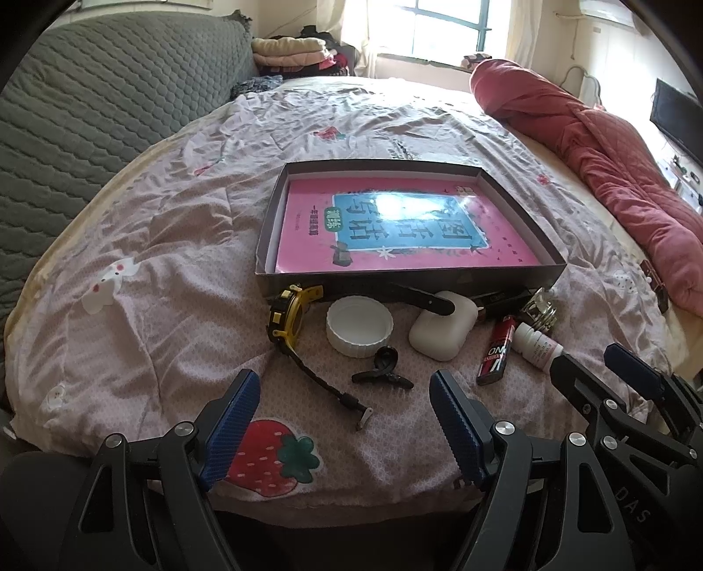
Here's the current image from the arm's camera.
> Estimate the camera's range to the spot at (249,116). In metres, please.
Looks like 0.583 m.
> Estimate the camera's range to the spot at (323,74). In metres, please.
Looks like 1.340 m.
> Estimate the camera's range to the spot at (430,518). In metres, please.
Looks like 0.156 m.
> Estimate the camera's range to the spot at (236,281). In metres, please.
Looks like 0.231 m.
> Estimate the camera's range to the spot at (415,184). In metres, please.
Looks like 0.351 m.
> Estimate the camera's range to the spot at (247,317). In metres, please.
Looks like 0.206 m.
